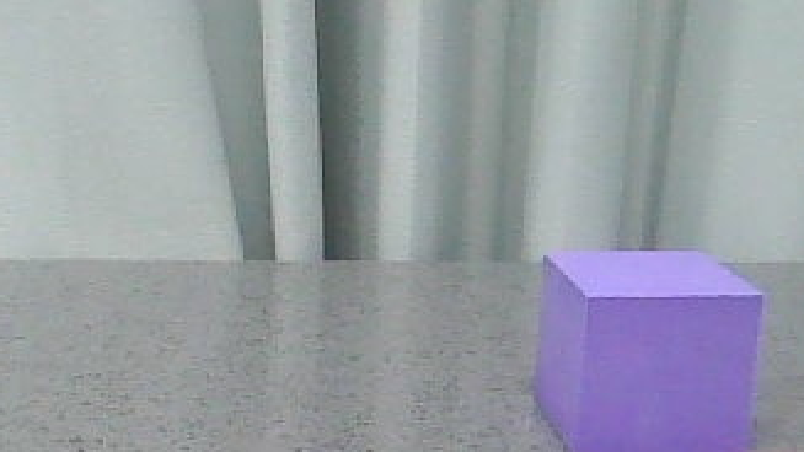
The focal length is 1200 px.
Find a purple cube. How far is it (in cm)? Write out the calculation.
Position in the image: (645, 377)
Edges: (539, 356), (756, 356)
Apparent span = 756 - 539 = 217 px
Actual span: about 7.9 cm
Depth = focal length * actual span / apparent span = 1200 * 7.9 / 217 = 43.7 cm
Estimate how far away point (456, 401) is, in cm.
46.9
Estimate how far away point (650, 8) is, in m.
0.671
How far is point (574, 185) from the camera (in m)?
0.673
